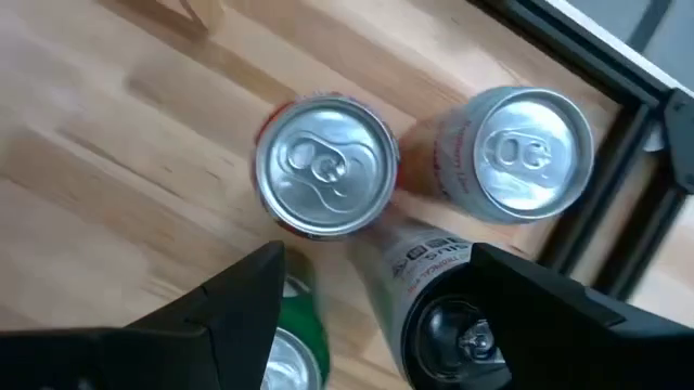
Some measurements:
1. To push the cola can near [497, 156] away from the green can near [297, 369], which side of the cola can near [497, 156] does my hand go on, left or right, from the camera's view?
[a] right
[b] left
[b] left
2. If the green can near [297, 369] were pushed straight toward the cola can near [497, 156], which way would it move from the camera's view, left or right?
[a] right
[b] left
[a] right
